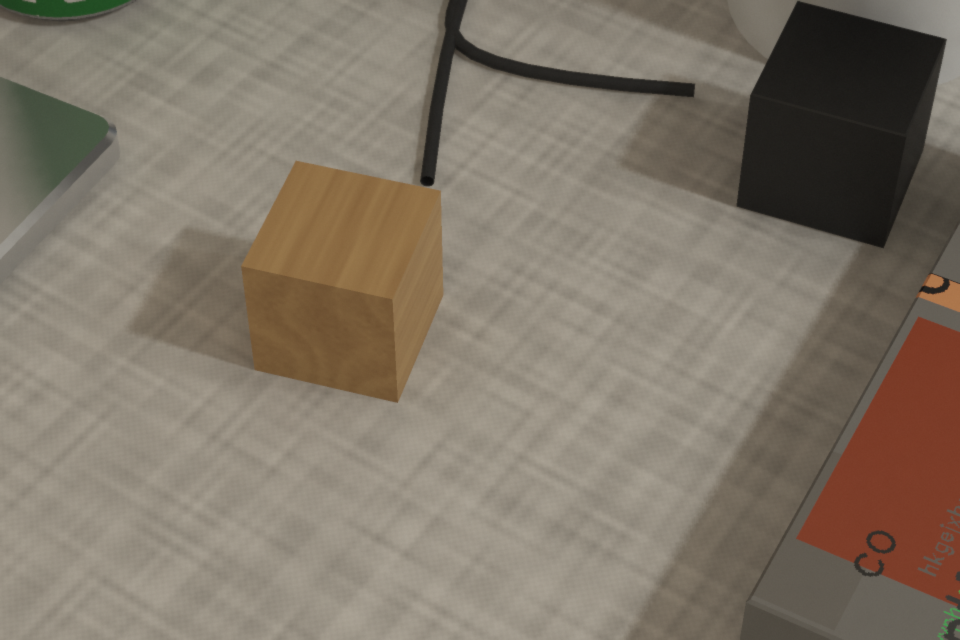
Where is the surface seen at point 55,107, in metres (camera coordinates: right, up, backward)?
(-0.125, 0.063, -0.608)

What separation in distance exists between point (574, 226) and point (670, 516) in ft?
0.34

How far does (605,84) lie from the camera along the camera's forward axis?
24.69 inches

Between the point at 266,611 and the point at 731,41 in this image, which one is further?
the point at 731,41

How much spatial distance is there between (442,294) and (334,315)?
51mm

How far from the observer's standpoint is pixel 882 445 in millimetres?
492

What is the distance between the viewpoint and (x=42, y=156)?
23.37 inches

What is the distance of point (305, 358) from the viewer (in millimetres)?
545

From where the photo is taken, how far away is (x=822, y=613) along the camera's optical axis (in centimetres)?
46.0

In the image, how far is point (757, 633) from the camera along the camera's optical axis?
0.47 meters

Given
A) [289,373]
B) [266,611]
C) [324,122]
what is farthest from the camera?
[324,122]

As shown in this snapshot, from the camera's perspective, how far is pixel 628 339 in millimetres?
562

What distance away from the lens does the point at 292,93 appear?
24.78 inches

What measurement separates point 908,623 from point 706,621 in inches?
2.30

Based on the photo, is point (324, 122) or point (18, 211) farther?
point (324, 122)

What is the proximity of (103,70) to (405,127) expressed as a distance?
0.320 ft

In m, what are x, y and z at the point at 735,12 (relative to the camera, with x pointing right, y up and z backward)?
(0.080, 0.097, -0.648)
